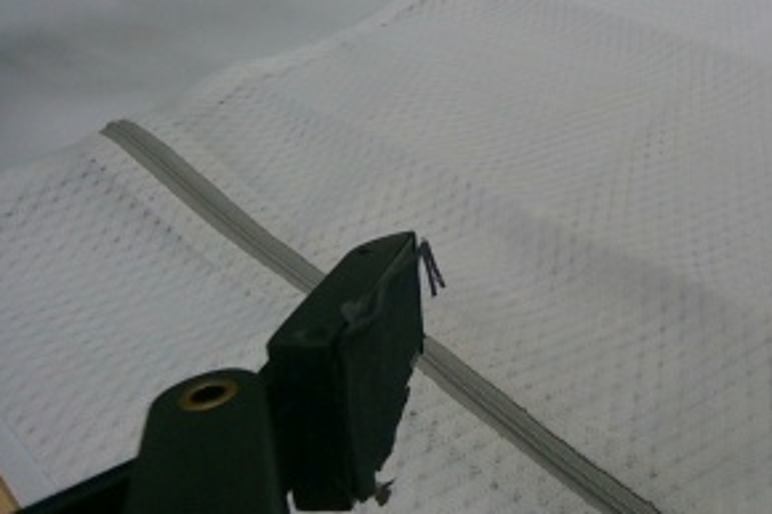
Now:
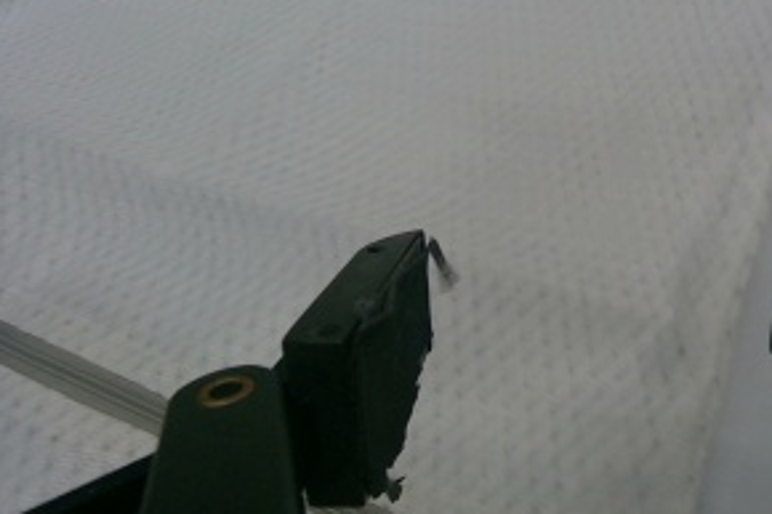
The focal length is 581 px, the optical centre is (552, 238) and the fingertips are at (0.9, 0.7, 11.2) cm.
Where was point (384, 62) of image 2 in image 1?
[720, 157]
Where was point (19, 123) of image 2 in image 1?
[411, 150]
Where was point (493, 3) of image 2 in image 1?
out of view
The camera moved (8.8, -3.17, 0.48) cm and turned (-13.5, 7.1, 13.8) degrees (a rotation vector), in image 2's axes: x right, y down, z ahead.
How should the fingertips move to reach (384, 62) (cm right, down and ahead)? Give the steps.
Match in image 1: (720, 157)
Lens distortion: small
Corrected for the turn = (720, 157) rotated by (13.5, -7.1, -13.8) degrees = (612, -17)
Shift in x = 612 − 384 = 228 px
Pixels from centre = 612 − 552 = 60 px
Depth = (focal length × move right − pixels from centre × move ahead) / shift = (581 × 8.8 − 60 × 0.48) / 228 = (5112.8 − 28.8) / 228 = 5084 / 228 = 22.3 cm
Right of the camera = (x − centre x) × depth / focal length = (384 − 552) × 22.3 / 581 = -6.4 cm
Down from the camera = (y − centre y) × depth / focal length = (62 − 238) × 22.3 / 581 = -6.8 cm
From the fingertips = (right, down, depth) − fingertips = (-6.4, -6.8, 22.3) − (0.9, 0.7, 11.2) = (-7.3, -7.5, 11.1) cm
Between the fingers? no
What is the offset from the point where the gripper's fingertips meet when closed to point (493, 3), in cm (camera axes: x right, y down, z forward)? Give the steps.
Match in image 1: out of view, so can't triangulate
Depth ≈ 24.6 cm
Right of the camera = (x − centre x) × depth / focal length = (493 − 552) × 24.6 / 581 = -2.5 cm
Down from the camera = (y − centre y) × depth / focal length = (3 − 238) × 24.6 / 581 = -10.0 cm
From the fingertips = (right, down, depth) − fingertips = (-2.5, -10.0, 24.6) − (0.9, 0.7, 11.2) = (-3.4, -10.7, 13.4) cm
Between the fingers? no
